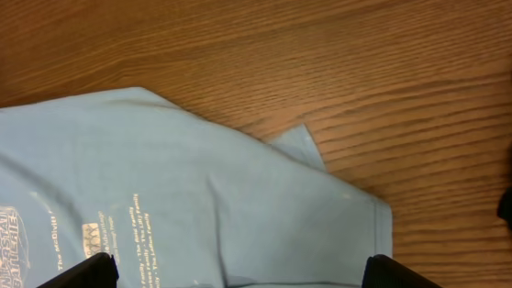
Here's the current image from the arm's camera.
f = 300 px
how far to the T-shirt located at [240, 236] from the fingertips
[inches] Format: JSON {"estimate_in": 8.2}
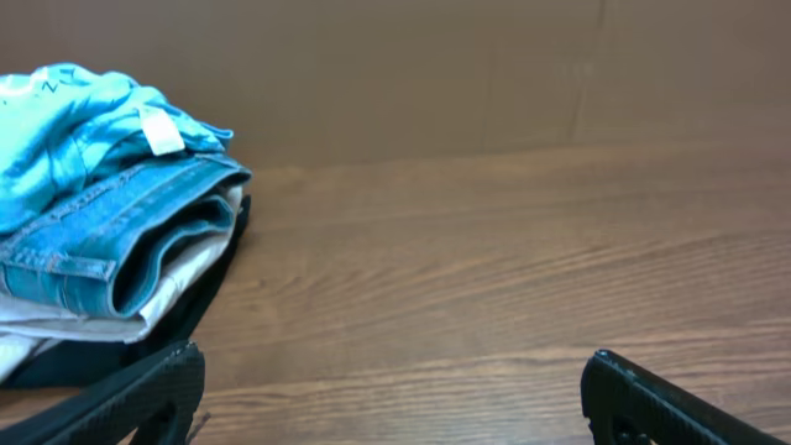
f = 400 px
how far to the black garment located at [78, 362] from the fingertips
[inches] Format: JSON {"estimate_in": 12.6}
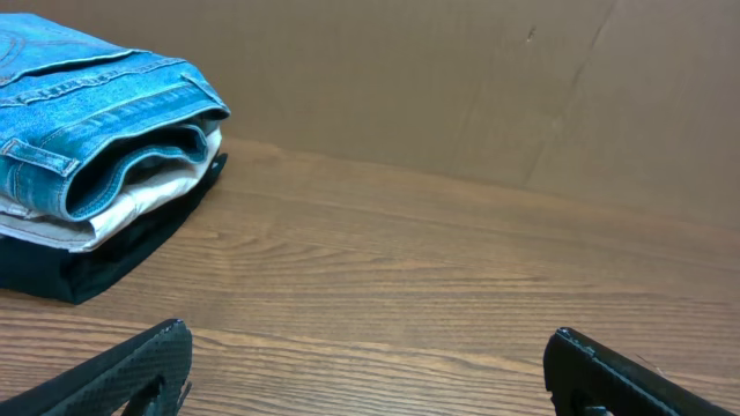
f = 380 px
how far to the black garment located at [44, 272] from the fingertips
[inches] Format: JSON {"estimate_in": 11.2}
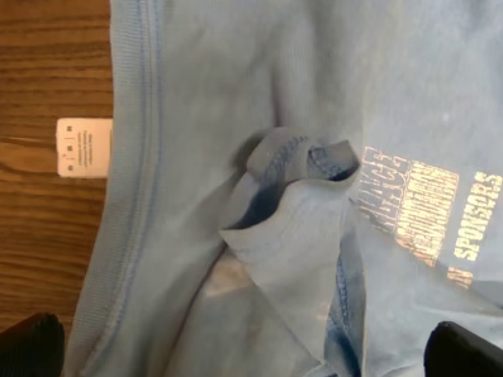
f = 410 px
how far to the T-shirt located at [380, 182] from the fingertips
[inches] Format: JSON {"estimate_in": 4.9}
